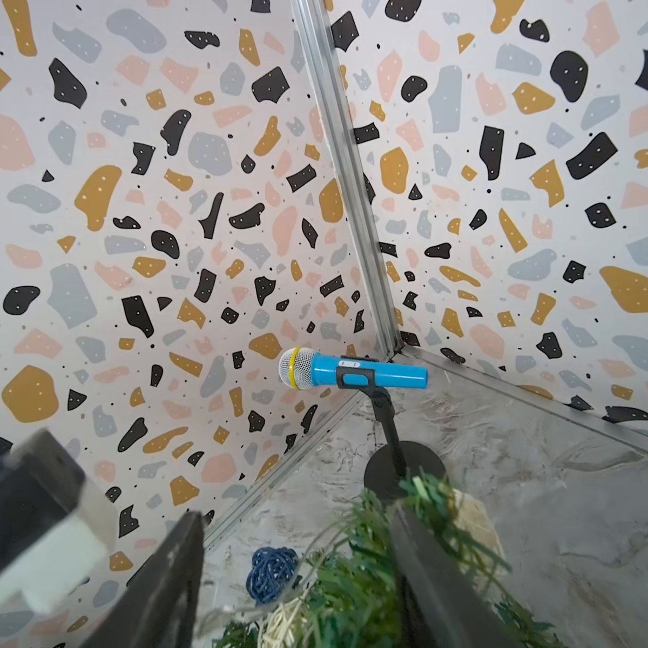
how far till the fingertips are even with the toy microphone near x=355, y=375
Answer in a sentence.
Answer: It's 28.2 centimeters.
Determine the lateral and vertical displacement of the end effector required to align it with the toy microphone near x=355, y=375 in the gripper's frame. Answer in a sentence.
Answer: Go 6.3 centimeters right and 14.7 centimeters down.
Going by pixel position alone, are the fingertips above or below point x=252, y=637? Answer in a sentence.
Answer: In the image, the fingertips are above point x=252, y=637.
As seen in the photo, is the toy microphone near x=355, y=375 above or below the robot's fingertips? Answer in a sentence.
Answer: In the photo, the toy microphone near x=355, y=375 is above the robot's fingertips.
